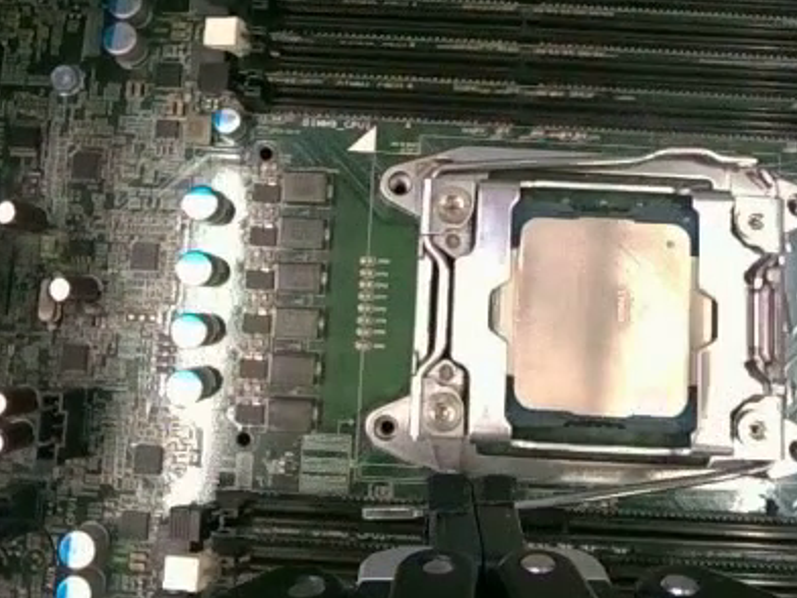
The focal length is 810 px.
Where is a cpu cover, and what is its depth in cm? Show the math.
Location: (468, 316)
Opposite edges: (416, 319), (782, 322)
Span in pixels = √((782 − 416)² + (322 − 319)²) = 366 px
True span ≈ 8.2 cm
Distance from the camera = focal length × true span ÷ span in pixels = 810 × 8.2 ÷ 366 = 18.1 cm
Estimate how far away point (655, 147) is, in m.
0.19
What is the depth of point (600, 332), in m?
0.18
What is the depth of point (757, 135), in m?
0.19
